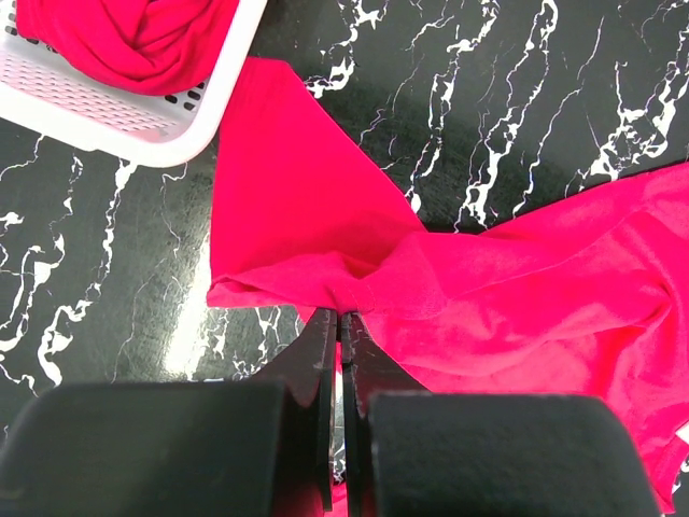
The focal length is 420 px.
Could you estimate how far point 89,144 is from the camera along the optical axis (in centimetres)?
23.9

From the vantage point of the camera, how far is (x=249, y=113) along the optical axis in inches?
13.22

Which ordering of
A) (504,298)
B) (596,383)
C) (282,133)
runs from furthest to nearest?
(596,383)
(504,298)
(282,133)

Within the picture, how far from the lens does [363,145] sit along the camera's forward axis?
353mm

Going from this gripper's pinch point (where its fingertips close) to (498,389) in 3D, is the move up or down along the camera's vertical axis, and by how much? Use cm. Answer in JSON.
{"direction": "down", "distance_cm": 10.0}

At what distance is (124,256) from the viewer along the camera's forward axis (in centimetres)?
35.2

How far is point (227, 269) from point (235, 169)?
83 millimetres

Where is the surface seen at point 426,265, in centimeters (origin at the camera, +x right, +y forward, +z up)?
(6.4, 33.1, -0.2)

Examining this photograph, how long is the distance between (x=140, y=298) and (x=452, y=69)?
0.328 m

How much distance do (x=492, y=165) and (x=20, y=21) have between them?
0.381m

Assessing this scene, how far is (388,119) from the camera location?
1.154 ft

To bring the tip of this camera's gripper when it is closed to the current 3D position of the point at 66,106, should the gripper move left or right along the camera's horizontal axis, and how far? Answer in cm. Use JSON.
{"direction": "left", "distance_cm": 16.4}

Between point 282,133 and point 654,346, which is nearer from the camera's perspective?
point 282,133

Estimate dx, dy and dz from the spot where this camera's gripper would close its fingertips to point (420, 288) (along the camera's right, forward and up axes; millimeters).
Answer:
(60, 178, -1)

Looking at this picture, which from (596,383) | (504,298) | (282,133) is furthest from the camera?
(596,383)

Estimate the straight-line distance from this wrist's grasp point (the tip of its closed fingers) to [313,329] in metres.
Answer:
0.030

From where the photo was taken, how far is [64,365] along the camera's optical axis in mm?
361

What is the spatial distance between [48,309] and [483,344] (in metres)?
0.373

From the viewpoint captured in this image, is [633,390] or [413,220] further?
[633,390]

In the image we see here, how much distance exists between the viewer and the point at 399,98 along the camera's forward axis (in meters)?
0.350

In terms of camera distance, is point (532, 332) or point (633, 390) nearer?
point (532, 332)

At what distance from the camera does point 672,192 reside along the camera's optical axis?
370 mm

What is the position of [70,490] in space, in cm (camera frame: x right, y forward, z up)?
(-1.9, 2.9, -1.6)

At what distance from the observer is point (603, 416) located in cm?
3.2

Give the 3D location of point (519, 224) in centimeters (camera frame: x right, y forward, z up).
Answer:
(15.2, 36.6, 3.3)

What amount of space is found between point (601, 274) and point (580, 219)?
0.054 m

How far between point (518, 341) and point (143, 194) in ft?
1.112
